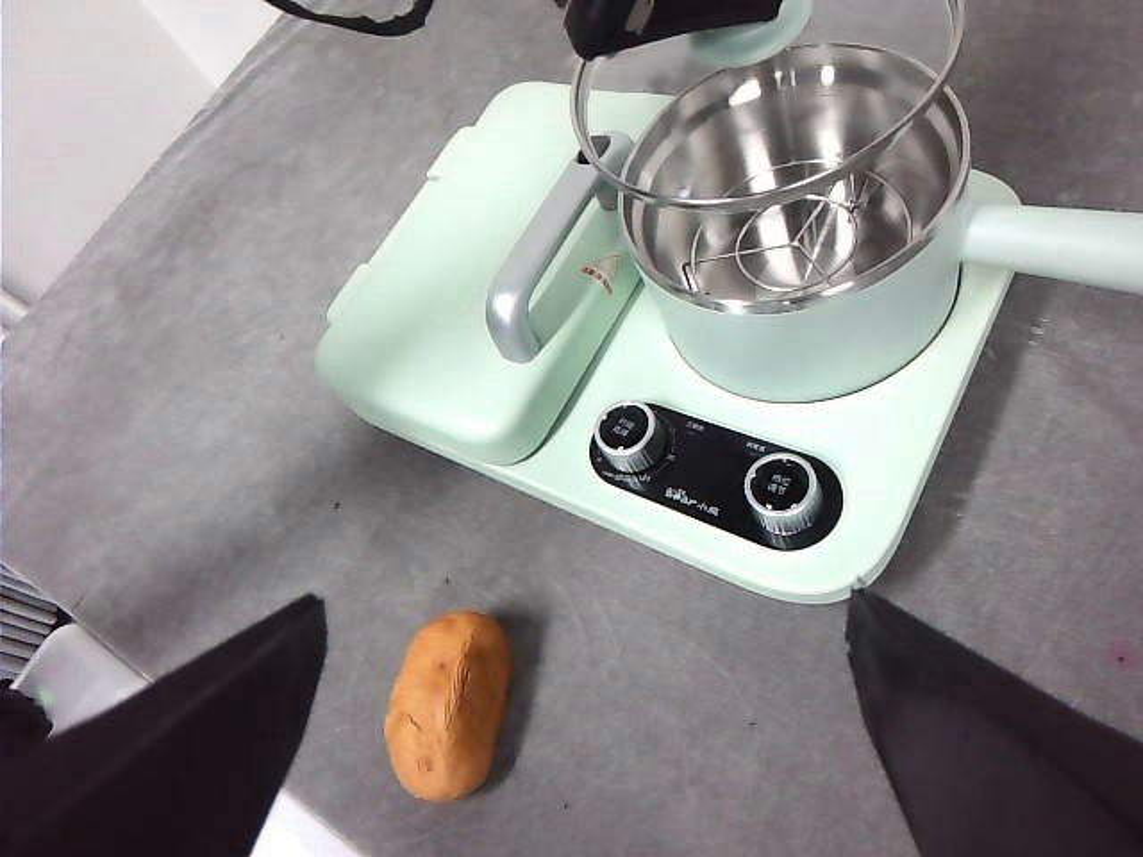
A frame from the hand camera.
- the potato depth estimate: 39.8 centimetres
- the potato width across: 5.9 centimetres
